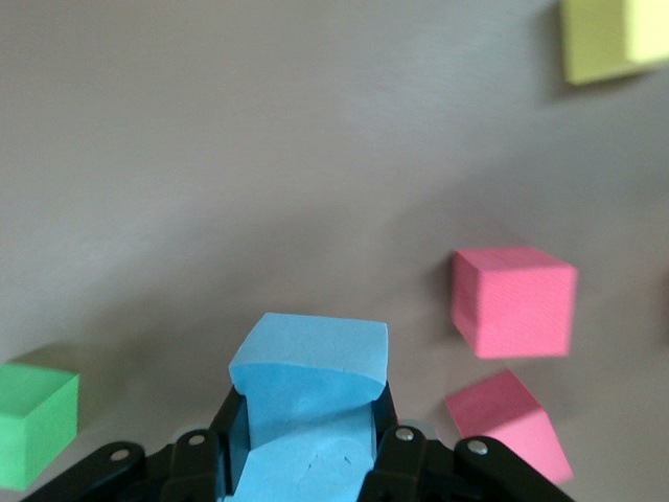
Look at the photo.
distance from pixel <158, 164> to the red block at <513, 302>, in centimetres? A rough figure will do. 27 centimetres
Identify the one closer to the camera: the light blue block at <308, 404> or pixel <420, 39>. the light blue block at <308, 404>
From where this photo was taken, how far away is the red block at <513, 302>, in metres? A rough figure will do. 0.26 metres
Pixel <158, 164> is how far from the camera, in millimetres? 298 millimetres
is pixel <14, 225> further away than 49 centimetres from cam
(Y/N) N
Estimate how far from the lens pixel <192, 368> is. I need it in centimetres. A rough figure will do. 33 centimetres
